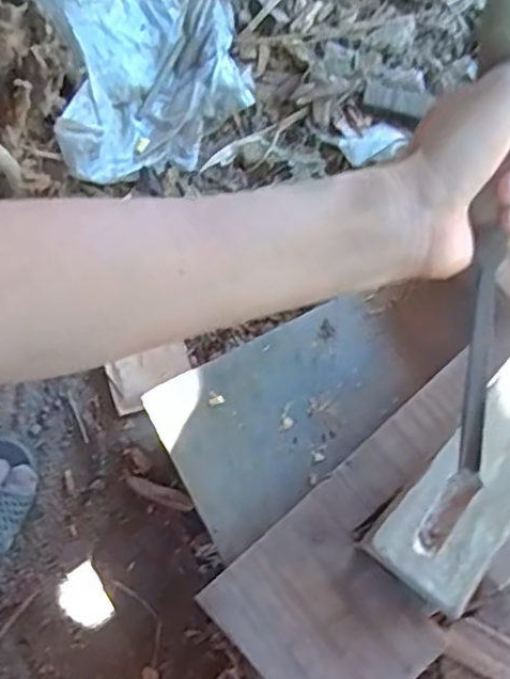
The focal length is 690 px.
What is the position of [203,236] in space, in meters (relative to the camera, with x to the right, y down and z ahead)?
(-0.021, -0.040, 0.278)

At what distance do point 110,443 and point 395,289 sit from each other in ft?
0.924

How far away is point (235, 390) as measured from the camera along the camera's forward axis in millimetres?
517

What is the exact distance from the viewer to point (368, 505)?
45.7 centimetres

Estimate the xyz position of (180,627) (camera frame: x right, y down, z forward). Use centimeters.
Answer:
(-6.4, 24.7, 56.4)

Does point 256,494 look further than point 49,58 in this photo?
No

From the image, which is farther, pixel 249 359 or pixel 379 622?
pixel 249 359

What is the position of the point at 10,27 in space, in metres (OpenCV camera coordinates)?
(-0.212, -0.266, 0.600)

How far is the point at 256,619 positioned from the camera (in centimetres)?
42.7

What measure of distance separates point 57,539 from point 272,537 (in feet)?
0.808

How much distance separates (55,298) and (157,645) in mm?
400

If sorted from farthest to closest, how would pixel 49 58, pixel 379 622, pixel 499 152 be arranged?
1. pixel 49 58
2. pixel 379 622
3. pixel 499 152

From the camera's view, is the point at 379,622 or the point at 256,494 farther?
the point at 256,494

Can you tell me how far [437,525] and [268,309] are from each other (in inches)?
7.50

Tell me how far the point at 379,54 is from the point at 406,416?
1.399 ft

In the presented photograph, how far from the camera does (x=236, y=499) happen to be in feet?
1.605

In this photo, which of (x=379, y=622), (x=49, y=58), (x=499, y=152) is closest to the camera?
(x=499, y=152)

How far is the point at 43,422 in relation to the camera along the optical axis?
0.622 m

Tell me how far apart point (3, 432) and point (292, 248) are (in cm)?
42.6

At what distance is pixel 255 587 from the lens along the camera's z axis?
0.433 meters

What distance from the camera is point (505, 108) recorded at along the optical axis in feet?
1.035

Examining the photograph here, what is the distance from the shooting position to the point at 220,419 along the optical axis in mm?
507

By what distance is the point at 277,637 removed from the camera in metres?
0.424
